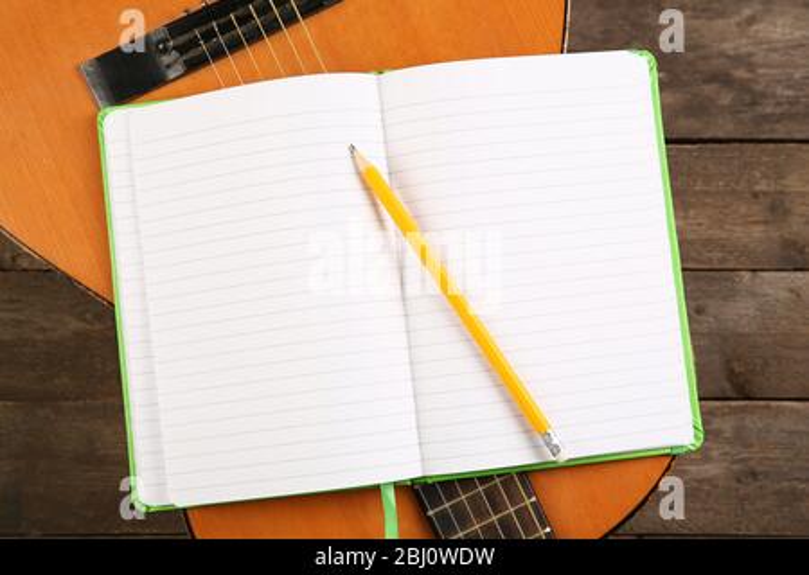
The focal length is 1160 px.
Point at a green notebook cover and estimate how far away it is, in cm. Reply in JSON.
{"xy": [448, 477], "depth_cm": 59.0}
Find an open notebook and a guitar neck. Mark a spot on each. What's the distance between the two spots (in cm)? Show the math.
Open notebook: at (392, 354), depth ≈ 58.5 cm
Guitar neck: at (484, 509), depth ≈ 59.9 cm
Gap in the image plane ≈ 9.3 cm
Depth gap = 59.9 − 58.5 = 1.4 cm
Total distance = √(gap in the image plane² + depth gap²) = √(9.3² + 1.4²) = 9.4 cm
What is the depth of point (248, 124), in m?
0.591
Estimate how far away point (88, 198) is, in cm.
62.1
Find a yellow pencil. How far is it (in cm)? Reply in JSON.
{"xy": [457, 300], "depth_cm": 58.5}
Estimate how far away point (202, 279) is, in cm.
59.3
